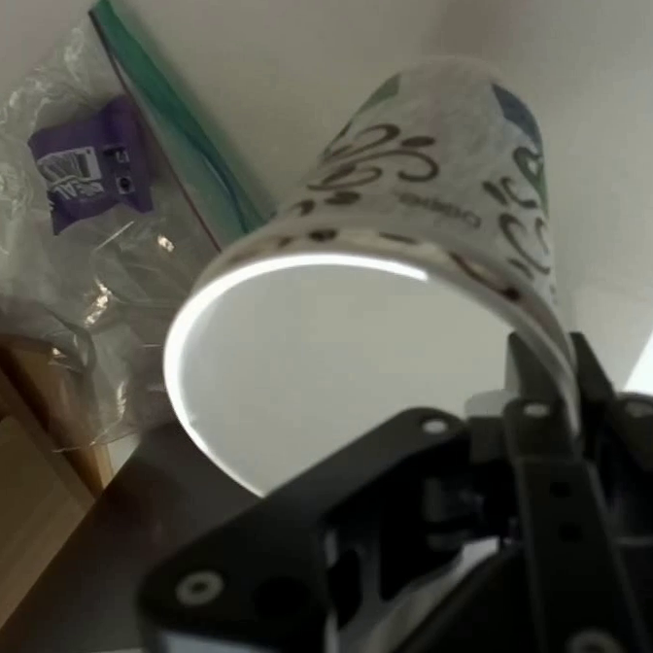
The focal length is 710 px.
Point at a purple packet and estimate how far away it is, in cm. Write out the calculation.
Position in the image: (87, 151)
Edges: (44, 180), (145, 150)
Apparent size = √((145 - 44)² + (180 - 150)²) = 105 px
Real size ≈ 4.8 cm
Distance = focal length · real size / apparent size = 710 · 4.8 / 105 = 32.5 cm
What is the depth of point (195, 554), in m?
0.091
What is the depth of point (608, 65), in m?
0.262
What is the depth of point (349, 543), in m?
0.100
